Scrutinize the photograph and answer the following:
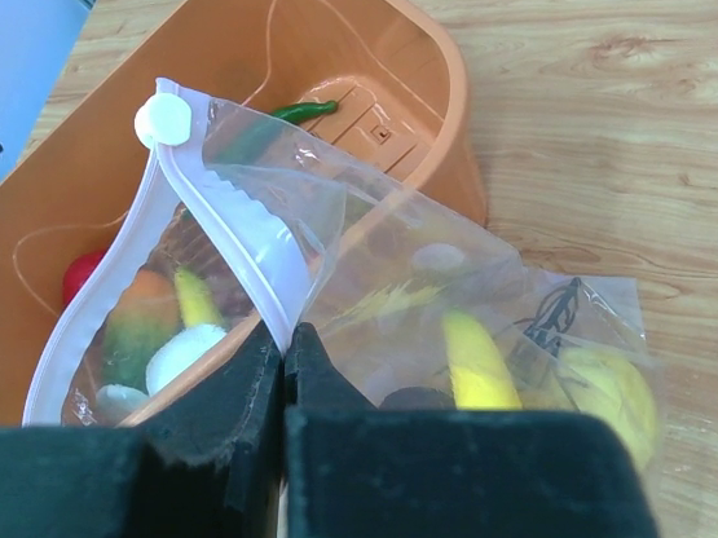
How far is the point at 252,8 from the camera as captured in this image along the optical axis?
443mm

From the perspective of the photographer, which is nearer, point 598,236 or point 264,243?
point 264,243

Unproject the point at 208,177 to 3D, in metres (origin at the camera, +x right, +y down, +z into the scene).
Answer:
(-0.042, -0.025, 0.150)

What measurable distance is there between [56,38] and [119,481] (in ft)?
3.20

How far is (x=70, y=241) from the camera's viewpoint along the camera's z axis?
19.08 inches

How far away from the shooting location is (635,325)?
1.226ft

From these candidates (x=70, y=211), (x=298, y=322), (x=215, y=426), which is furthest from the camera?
(x=70, y=211)

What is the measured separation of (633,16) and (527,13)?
8.4 cm

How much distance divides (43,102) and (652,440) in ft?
2.90

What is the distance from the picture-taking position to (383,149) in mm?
473

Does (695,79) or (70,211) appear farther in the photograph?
(70,211)

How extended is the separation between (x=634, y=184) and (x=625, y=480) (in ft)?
1.38

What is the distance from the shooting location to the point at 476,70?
493 millimetres

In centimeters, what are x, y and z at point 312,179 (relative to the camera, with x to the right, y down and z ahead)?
(-1.5, -2.8, 17.5)

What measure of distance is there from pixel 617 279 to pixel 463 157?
0.16 m

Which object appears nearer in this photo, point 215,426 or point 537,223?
point 215,426

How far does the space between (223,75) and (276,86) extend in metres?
0.05

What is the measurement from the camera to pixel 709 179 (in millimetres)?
389

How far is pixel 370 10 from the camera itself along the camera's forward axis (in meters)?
0.37

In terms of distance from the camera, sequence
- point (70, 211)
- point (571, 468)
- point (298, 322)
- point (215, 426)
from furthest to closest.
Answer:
point (70, 211) → point (298, 322) → point (215, 426) → point (571, 468)

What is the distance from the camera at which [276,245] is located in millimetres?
135

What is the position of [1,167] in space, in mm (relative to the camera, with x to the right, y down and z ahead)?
(-521, -148, 761)

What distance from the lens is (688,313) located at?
0.37m
